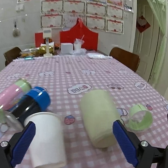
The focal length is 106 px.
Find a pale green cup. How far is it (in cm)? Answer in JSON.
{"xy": [98, 117], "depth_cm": 17.9}
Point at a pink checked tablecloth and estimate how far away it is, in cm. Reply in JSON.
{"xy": [72, 74], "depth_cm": 49.3}
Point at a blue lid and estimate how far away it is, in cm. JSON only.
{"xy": [42, 97], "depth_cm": 24.1}
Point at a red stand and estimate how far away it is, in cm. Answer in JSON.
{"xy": [67, 36], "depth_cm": 99.6}
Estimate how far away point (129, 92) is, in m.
0.378
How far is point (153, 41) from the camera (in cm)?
151.2
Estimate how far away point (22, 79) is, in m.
0.297
